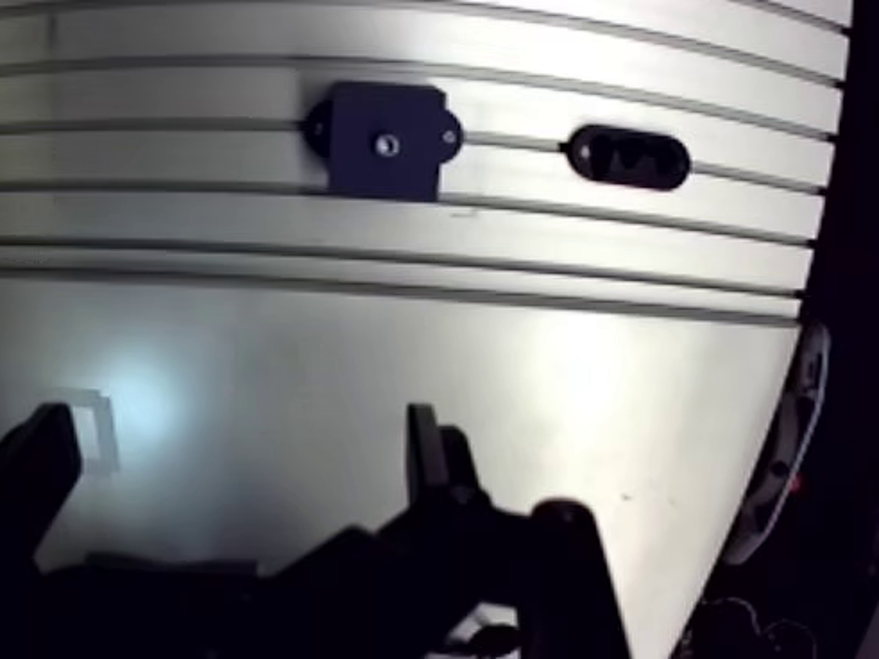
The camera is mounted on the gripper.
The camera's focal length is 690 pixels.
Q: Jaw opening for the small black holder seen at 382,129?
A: It measures about 7.6 cm.
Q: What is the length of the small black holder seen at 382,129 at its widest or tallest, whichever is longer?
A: close to 11.7 cm
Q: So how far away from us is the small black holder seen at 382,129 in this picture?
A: 43.5 cm, roughly.
